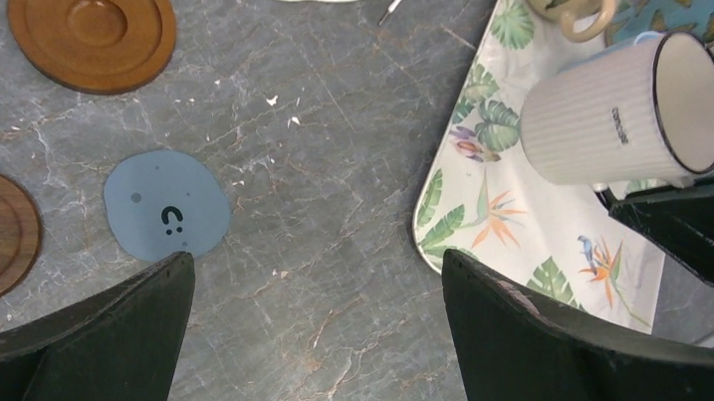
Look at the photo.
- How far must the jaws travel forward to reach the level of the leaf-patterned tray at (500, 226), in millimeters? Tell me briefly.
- 169mm ahead.
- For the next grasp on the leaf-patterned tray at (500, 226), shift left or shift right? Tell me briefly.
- Easy: right.
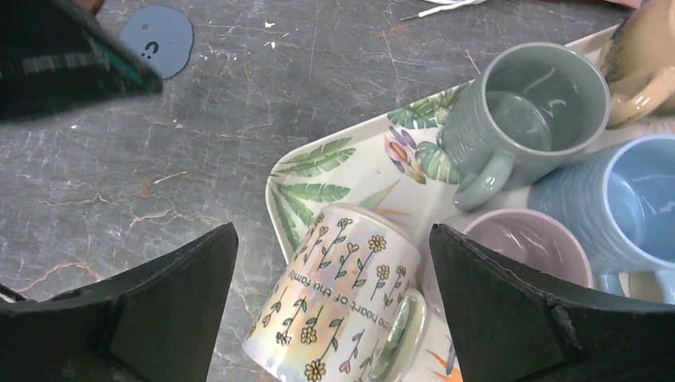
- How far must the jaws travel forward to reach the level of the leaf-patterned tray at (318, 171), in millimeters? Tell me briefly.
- 141mm ahead.
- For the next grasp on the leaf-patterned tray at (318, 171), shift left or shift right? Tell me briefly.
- Easy: left.
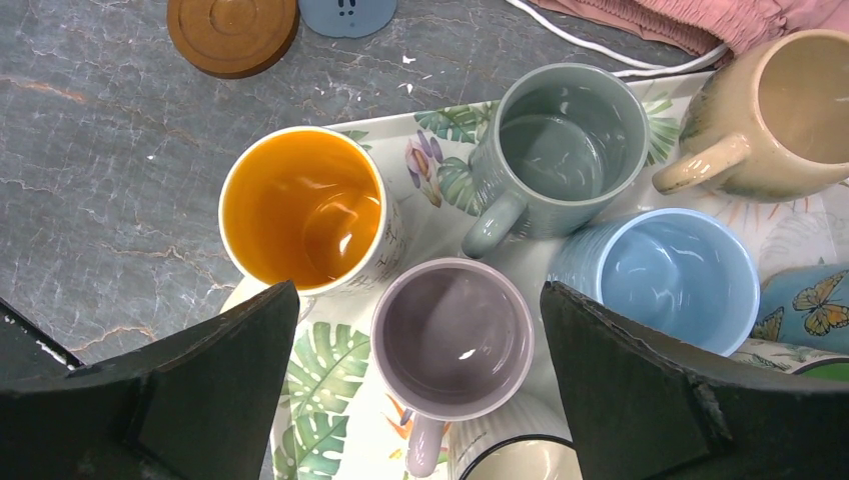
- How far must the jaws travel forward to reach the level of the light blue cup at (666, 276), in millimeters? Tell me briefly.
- 97mm ahead.
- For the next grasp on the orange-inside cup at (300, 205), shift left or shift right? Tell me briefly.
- Easy: left.
